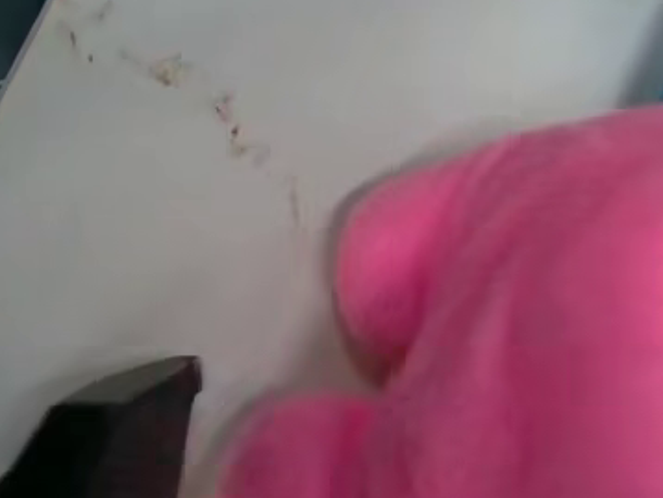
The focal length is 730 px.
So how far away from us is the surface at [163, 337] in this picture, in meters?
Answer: 0.115m
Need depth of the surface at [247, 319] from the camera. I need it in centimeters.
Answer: 12.0cm
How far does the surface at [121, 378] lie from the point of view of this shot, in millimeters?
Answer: 90mm
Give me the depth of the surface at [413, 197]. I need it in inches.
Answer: 5.1in
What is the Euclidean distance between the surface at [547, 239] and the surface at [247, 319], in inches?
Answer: 2.1in
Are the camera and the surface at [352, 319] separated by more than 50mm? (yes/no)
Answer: Yes
